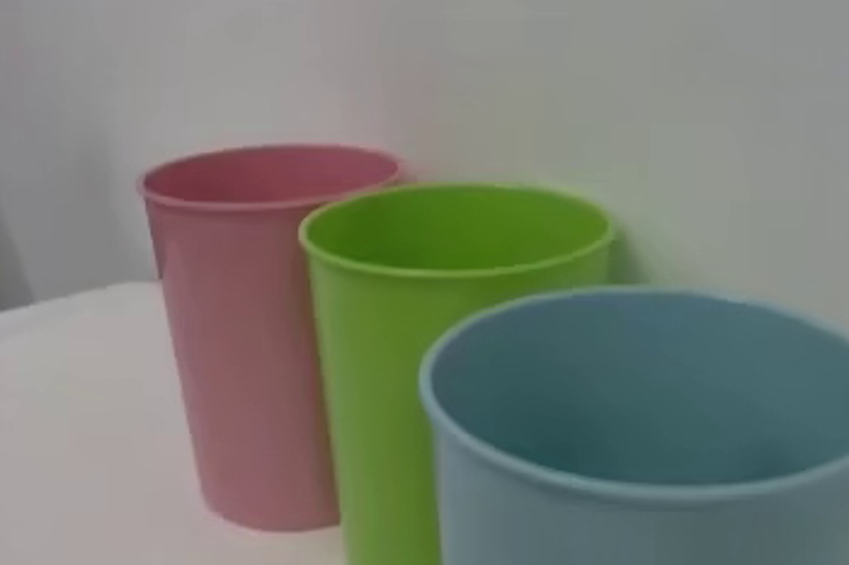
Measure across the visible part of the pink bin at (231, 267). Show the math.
True span: about 26.5 cm
Edge pixels: (270, 146), (270, 529)
Span in the image = 529 - 146 = 383 px
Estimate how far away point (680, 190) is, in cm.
49.0
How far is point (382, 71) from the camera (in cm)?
63.6
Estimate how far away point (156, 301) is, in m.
1.025
